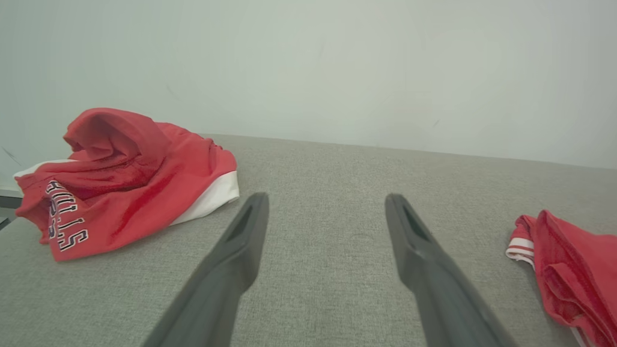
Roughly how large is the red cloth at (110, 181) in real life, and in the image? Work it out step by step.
True size ~ 18.0 cm
Edge pixels: (40, 240), (177, 126)
Size in pixels = sqrt((177 - 40)**2 + (240 - 126)**2) = 178 px
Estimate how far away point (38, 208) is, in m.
0.248
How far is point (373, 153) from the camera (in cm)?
44.8
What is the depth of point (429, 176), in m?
0.384
